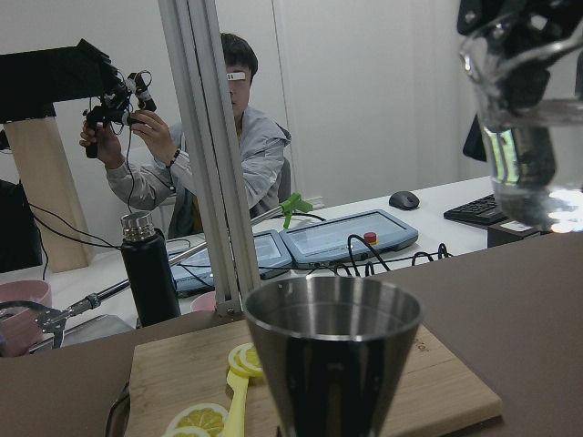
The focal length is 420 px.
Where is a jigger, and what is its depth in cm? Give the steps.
Position in the image: (332, 337)
Edges: (259, 356), (406, 356)
Size in pixels = 406 - 259 = 147 px
True size ≈ 4.4 cm
Distance = focal length · true size / size in pixels = 420 · 4.4 / 147 = 12.6 cm
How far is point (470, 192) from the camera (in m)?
1.303
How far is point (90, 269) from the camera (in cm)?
110.1
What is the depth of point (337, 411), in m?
0.121
